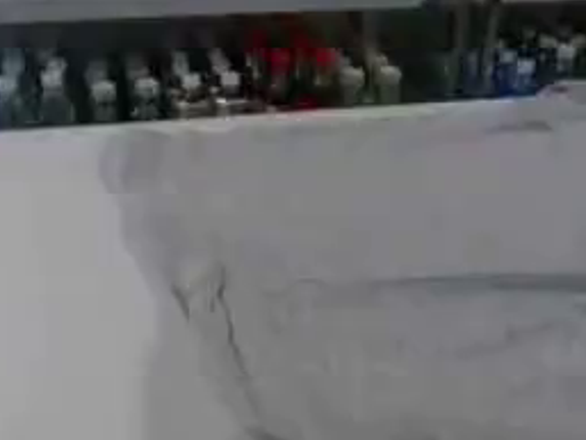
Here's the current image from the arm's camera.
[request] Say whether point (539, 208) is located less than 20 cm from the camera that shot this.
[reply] No
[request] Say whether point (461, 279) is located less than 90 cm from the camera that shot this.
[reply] Yes
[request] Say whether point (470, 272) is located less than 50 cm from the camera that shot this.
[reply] Yes
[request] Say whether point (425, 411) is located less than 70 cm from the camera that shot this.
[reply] Yes
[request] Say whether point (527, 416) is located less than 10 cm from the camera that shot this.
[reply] No
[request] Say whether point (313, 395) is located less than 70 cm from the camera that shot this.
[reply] Yes
